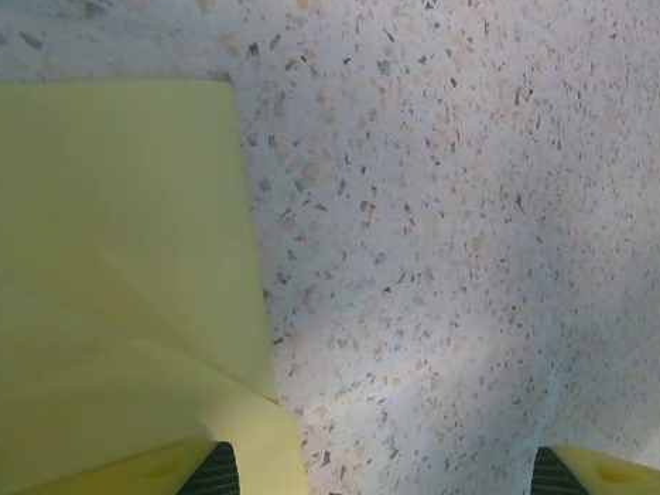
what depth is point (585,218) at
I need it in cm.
21.2 cm
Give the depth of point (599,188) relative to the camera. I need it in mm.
220 mm
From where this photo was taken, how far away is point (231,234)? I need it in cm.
9.9 cm
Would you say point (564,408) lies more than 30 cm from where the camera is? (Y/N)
N
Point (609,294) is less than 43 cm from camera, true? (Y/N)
Y
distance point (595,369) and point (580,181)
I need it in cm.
8.8 cm
